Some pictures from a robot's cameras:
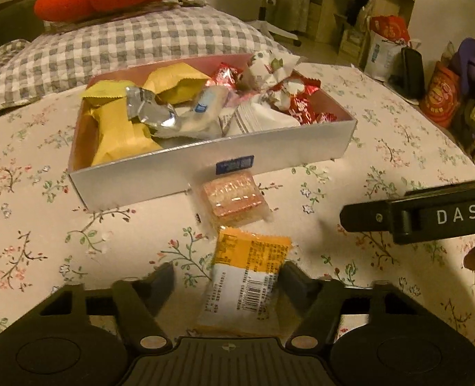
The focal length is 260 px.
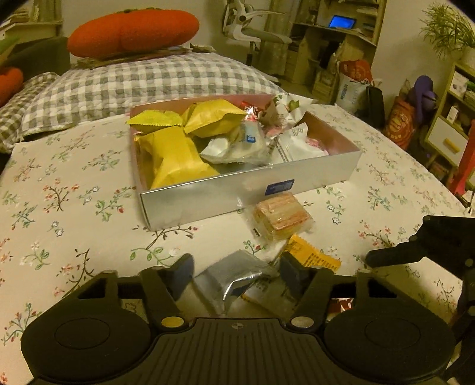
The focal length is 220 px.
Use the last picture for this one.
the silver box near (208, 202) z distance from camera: 186 millimetres
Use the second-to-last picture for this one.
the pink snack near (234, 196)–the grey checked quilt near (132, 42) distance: 355 millimetres
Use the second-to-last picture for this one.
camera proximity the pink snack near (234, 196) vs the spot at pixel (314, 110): the pink snack near (234, 196)
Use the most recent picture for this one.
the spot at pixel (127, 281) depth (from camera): 82 millimetres
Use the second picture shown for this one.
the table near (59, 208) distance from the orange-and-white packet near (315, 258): 256 millimetres
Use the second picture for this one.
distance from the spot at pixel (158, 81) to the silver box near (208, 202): 316 millimetres
